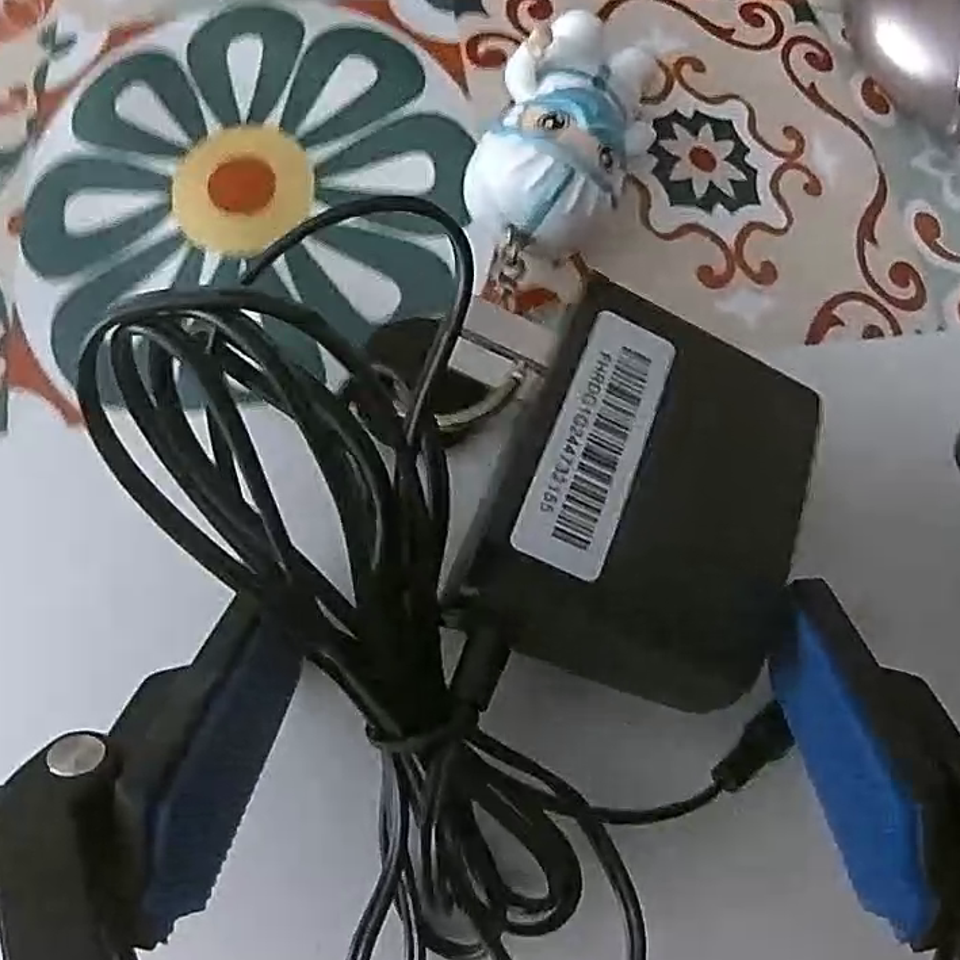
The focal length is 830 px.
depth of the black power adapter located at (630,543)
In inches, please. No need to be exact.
approximately 4 in
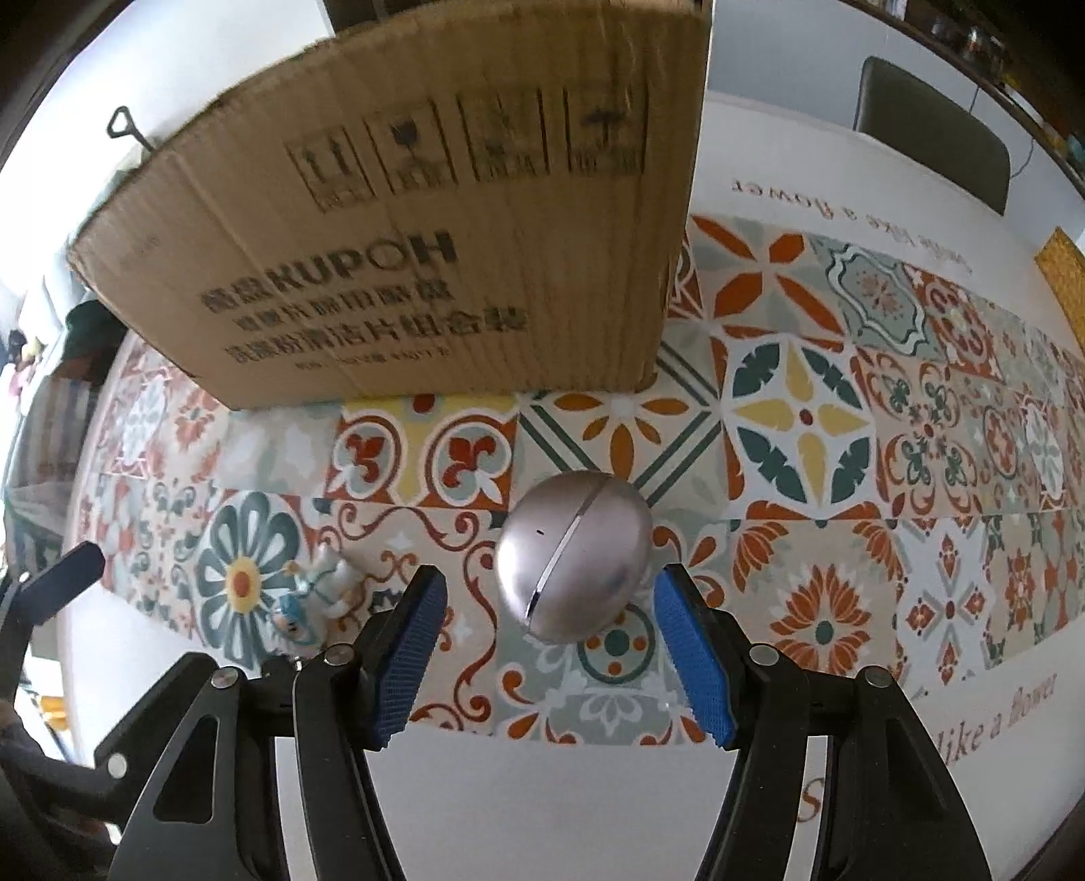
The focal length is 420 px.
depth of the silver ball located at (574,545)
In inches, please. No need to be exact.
approximately 5 in
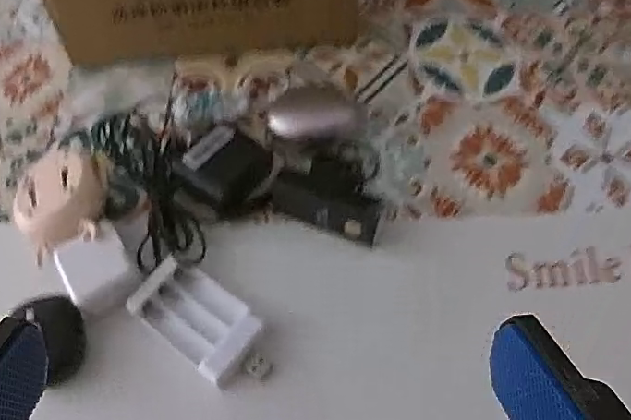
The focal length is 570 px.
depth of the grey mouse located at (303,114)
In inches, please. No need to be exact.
approximately 14 in
